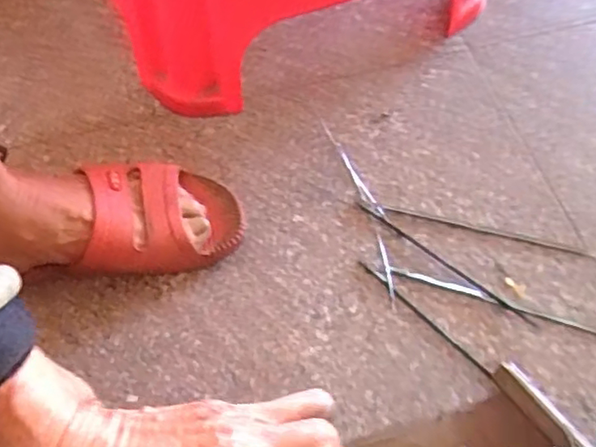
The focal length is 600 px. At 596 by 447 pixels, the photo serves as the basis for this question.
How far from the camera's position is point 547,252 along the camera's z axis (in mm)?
494

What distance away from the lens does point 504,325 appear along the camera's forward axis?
0.46 metres

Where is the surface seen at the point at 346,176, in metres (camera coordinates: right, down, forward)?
(0.042, -0.040, 0.528)

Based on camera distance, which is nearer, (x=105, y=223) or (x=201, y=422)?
(x=201, y=422)

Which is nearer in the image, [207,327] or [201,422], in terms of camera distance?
[201,422]

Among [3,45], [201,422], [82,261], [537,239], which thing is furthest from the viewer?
[3,45]

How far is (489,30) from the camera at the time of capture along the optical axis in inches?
24.74

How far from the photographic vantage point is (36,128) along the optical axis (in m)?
0.56

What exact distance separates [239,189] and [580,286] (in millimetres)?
283

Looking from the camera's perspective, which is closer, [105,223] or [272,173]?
[105,223]

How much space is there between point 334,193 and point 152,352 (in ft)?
0.65

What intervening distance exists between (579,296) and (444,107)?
0.675 feet

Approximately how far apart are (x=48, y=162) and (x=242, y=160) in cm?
17.8

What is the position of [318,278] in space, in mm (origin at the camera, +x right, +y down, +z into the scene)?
(16, 44, 479)

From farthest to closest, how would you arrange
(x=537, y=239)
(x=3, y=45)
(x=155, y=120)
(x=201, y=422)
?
(x=3, y=45) → (x=155, y=120) → (x=537, y=239) → (x=201, y=422)

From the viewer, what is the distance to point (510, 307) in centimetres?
46.9

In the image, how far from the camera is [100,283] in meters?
0.47

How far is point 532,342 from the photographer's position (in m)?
0.46

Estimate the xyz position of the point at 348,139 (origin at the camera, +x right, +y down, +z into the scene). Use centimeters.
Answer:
(4.6, -7.6, 55.2)

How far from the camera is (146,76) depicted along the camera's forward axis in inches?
22.48

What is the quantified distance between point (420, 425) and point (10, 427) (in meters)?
0.28

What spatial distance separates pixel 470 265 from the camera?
1.598 feet

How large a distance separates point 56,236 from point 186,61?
0.685 ft
